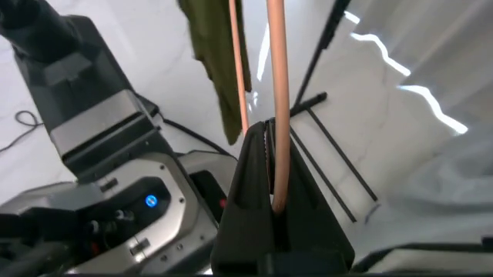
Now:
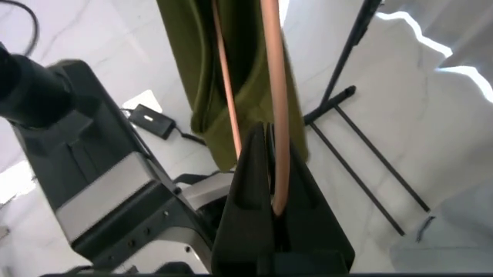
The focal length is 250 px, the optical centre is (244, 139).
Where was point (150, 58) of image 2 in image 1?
[141, 48]
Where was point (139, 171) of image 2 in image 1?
[127, 103]
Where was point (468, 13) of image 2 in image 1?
[423, 41]
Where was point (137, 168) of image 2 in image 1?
[126, 102]
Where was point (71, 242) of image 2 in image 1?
[62, 156]
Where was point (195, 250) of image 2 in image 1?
[168, 169]
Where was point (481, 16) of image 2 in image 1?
[432, 44]
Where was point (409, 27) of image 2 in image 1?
[378, 49]
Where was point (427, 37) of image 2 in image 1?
[391, 58]
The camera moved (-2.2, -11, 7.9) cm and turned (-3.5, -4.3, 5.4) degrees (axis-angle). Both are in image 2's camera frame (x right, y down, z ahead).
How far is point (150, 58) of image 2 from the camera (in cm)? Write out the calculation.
Match in image 1: (141, 48)
Lens distortion: small
Without the rotation = (141, 48) rotated by (3.5, 4.3, -5.4) degrees = (152, 43)
Disparity in y = 43 - 58 = -15 px
Pixels from centre = 43 - 139 = -96 px
Depth = (focal length * move down - pixels from centre * move ahead) / disparity = (250 * (-11) - (-96) * 7.9) / (-15) = (-2750 - (-758.4)) / (-15) = -1991.6 / (-15) = 132.8 cm
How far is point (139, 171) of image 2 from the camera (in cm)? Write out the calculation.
Match in image 1: (127, 103)
Lens distortion: small
Without the rotation = (127, 103) rotated by (3.5, 4.3, -5.4) degrees = (145, 99)
Disparity in y = 99 - 171 = -72 px
Pixels from centre = 99 - 139 = -40 px
Depth = (focal length * move down - pixels from centre * move ahead) / disparity = (250 * (-11) - (-40) * 7.9) / (-72) = (-2750 - (-316)) / (-72) = -2434 / (-72) = 33.8 cm
